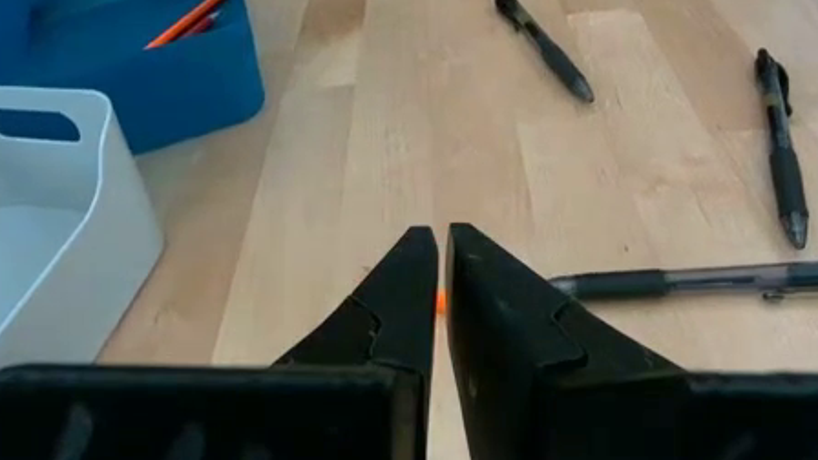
Give me the side offset to the orange pencil located at (209, 6), measured from the fingertips. No need to be exact. Write numbers in words.
Answer: Fifteen centimetres to the left
Does the hand's line of travel pass the black pen located at (557, 61) at a distance of 5.1 centimetres or less? Answer yes or no.
Answer: No
How far ahead of the fingertips, along the gripper's axis, is the black pen located at (557, 61)? No need to be exact. Write numbers in words.
Answer: Twenty-five centimetres
